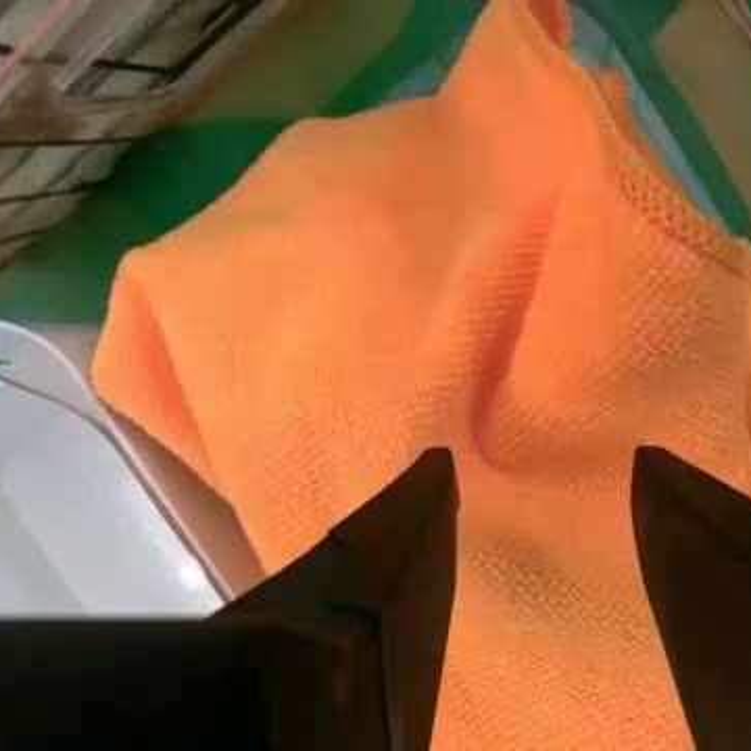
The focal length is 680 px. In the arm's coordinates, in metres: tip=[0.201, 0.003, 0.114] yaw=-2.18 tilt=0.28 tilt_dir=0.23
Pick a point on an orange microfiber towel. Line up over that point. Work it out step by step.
Orange microfiber towel: pixel (455, 284)
Where the gripper would land: (560, 446)
Error right in the picture: about -0.023 m
Error up in the picture: about 0.031 m
Picture right, in the arm's axes = (cos(yaw), sin(yaw)) = (cos(-2.18), sin(-2.18)) = (-0.572, -0.820)
Picture up, in the arm's axes = (-sin(yaw), cos(yaw)) = (0.820, -0.572)
Move = error right * picture right + error up * picture up = -0.023 * (-0.572, -0.820) + 0.031 * (0.820, -0.572) = (0.039, 0.001) m
Goal = tip + move = (0.201, 0.003) + (0.039, 0.001) = (0.240, 0.004) m
Distance to move = sqrt(0.039^2 + 0.001^2) = 0.039 m
Lined up before moving (within 0.02 m)? 0.039 >= 0.02, so no
